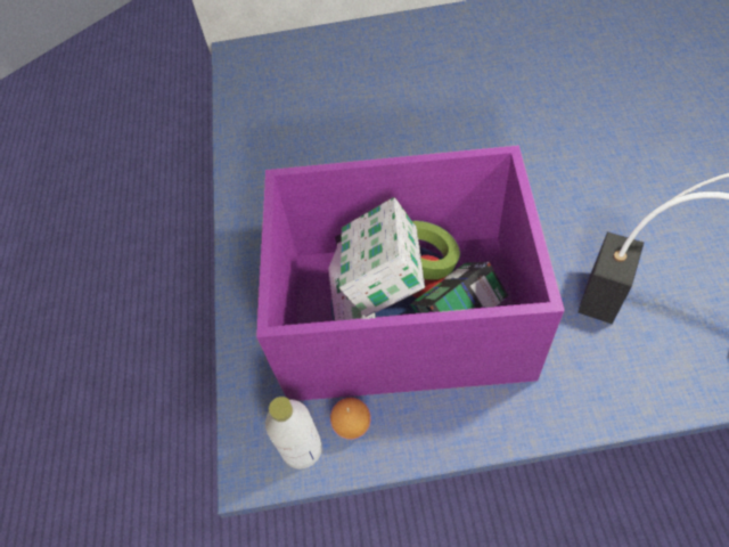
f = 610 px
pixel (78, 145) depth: 2545 mm.
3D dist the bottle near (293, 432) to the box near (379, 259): 261 mm.
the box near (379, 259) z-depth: 841 mm.
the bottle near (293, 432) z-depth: 819 mm.
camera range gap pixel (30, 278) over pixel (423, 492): 522 mm.
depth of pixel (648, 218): 885 mm.
